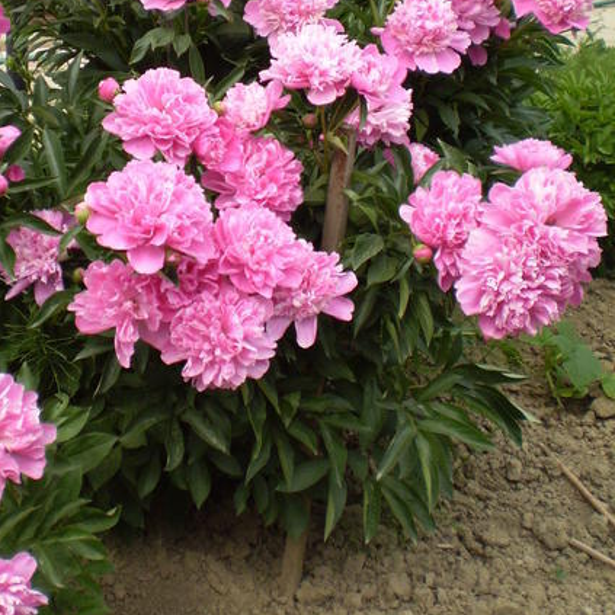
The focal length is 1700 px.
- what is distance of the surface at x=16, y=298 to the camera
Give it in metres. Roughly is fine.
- About 2.2 m.
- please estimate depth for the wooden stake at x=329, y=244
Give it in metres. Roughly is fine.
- About 2.1 m.
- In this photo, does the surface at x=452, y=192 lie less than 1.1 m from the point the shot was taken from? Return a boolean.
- False
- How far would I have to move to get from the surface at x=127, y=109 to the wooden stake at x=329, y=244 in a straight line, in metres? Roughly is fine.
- About 0.3 m.
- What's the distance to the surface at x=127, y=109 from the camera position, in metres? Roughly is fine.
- About 1.9 m.
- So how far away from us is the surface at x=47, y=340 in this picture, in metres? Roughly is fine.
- About 2.1 m.
